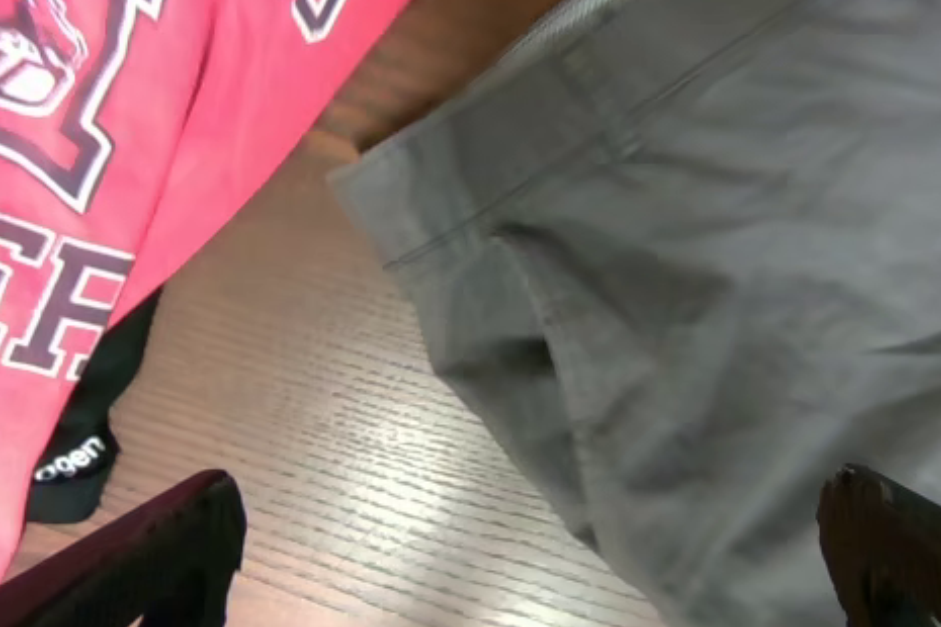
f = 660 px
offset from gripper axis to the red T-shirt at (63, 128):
16.6 centimeters left, 1.6 centimeters up
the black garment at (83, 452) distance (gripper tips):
23.4 centimeters
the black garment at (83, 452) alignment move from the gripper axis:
17.2 centimeters left, 10.0 centimeters down
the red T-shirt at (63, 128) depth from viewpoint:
23.1 centimeters
